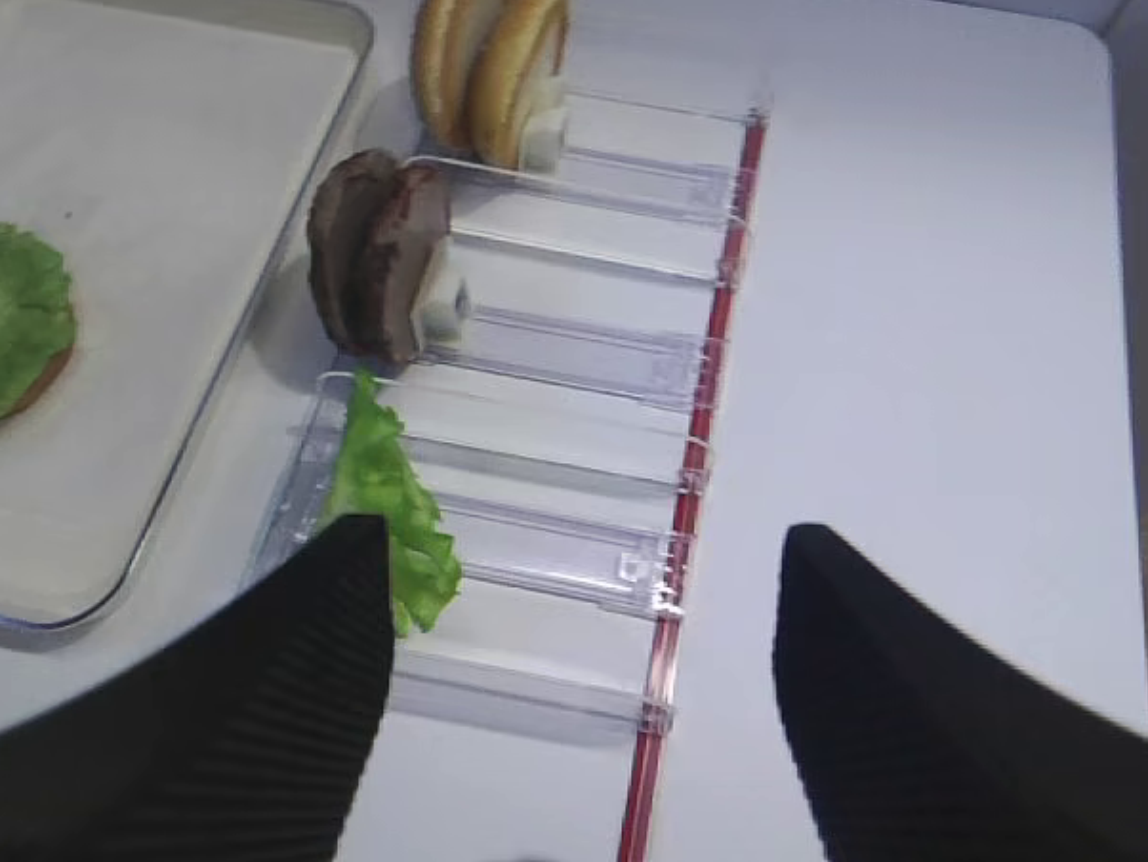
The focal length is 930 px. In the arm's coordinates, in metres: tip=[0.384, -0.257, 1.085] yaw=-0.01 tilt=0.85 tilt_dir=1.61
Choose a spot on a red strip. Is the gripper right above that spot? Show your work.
Red strip: at (717, 327)
Where the gripper would land: (630, 756)
Gap right in the image ≈ 0.047 m
Gap up in the image ≈ 0.201 m
Image right, in the arm's axes = (cos(yaw), sin(yaw)) = (cos(-0.01), sin(-0.01)) = (1.000, -0.010)
Image up, in the arm's axes = (-sin(yaw), cos(yaw)) = (0.010, 1.000)
Move = gap right × image right + gap up × image up = 0.047 × (1.000, -0.010) + 0.201 × (0.010, 1.000) = (0.049, 0.201) m
Goal = tip + move = (0.384, -0.257) + (0.049, 0.201) = (0.433, -0.056) m
Distance to move = √(0.049² + 0.201²) = 0.207 m
Lined up (within 0.02 m)? 0.207 ≥ 0.02, so no
